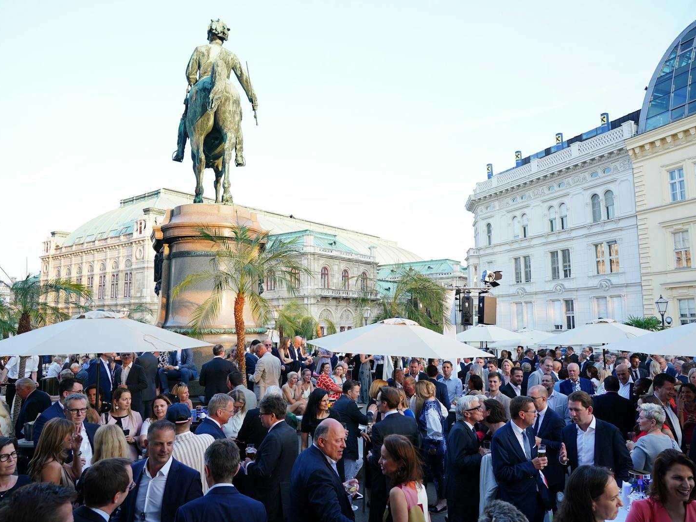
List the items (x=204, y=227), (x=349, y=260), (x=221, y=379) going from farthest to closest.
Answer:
(x=349, y=260)
(x=204, y=227)
(x=221, y=379)

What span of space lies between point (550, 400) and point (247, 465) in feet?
17.0

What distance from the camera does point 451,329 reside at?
27.0 metres

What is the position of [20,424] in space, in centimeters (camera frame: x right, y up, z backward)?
(-438, -218, -728)

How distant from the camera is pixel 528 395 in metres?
6.82

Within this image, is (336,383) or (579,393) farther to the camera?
(336,383)

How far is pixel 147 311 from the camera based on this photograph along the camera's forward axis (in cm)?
6187

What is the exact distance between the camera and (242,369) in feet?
38.8

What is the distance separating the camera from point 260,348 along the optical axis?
35.1 feet

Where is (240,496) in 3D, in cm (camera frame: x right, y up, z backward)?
(-72, -158, -364)

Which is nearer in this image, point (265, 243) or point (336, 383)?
point (336, 383)

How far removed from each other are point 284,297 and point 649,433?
61.1m

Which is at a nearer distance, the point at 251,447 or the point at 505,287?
the point at 251,447

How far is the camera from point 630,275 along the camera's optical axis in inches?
1358

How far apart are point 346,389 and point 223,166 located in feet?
26.5

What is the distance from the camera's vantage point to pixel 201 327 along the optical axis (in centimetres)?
1245

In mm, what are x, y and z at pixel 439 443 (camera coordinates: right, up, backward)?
(1230, -2458, -7290)

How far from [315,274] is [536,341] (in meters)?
49.1

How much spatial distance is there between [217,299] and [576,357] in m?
10.4

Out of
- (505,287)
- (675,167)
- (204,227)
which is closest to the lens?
(204,227)

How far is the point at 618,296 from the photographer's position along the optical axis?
3513 centimetres

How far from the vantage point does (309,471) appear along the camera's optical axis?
12.9 ft

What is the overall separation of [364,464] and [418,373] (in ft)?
13.4
